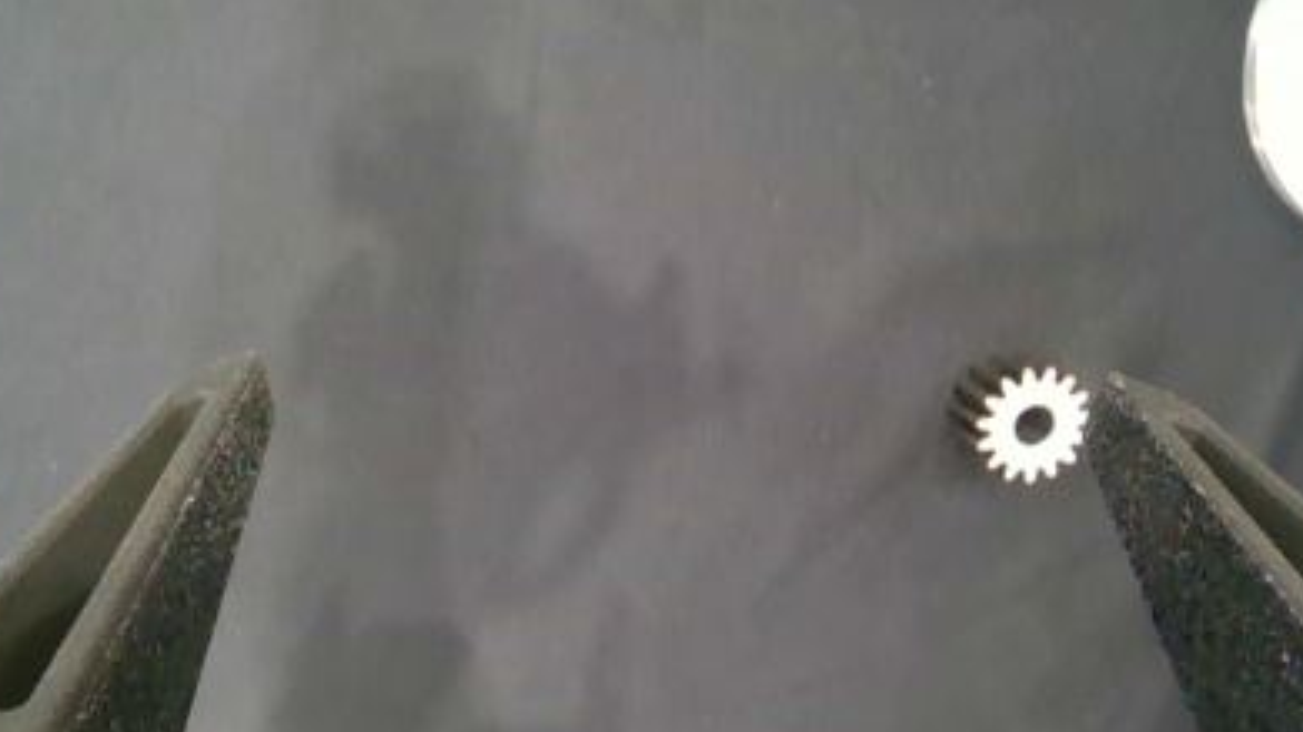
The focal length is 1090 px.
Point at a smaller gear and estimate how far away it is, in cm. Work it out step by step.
Location: (1017, 406)
Edge pixels: (1020, 369), (1020, 479)
Span in pixels = 479 − 369 = 110 px
Actual span ≈ 3.9 cm
Depth = focal length × actual span ÷ span in pixels = 1090 × 3.9 ÷ 110 = 38.6 cm
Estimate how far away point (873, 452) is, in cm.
39.9
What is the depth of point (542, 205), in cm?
36.3
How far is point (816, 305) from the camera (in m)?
0.38
